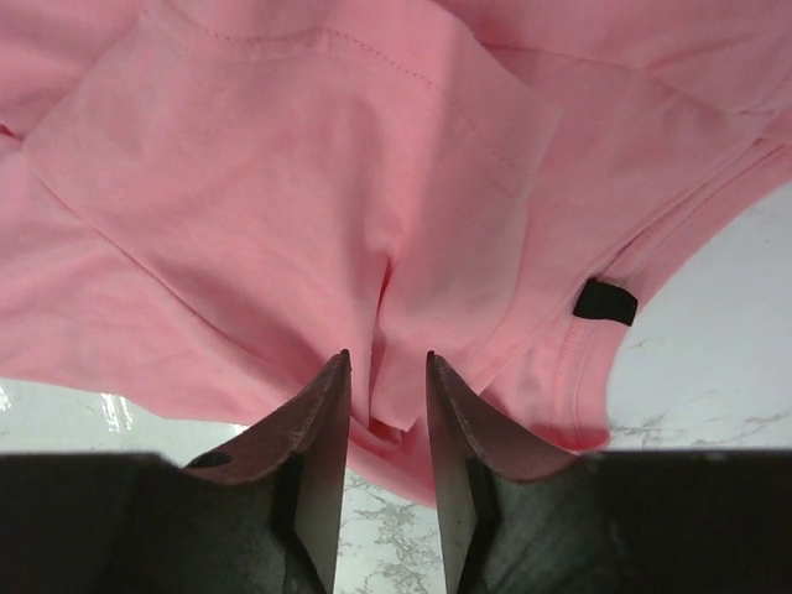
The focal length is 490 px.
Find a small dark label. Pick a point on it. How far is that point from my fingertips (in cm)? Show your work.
Where the fingertips would meet: at (387, 366), depth ≈ 14.9 cm
Small dark label: at (605, 302), depth ≈ 17.7 cm
Ahead = object depth − fingertip depth = 17.7 − 14.9 = 2.8 cm
Right of the fingertips ≈ 8.0 cm
Down from the fingertips ≈ -1.9 cm
Distance = √(ahead² + right² + down²) = √(2.8² + 8.0² + (-1.9)²) = 8.7 cm
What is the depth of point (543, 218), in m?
0.16
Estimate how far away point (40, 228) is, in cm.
16.6
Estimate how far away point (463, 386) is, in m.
0.12
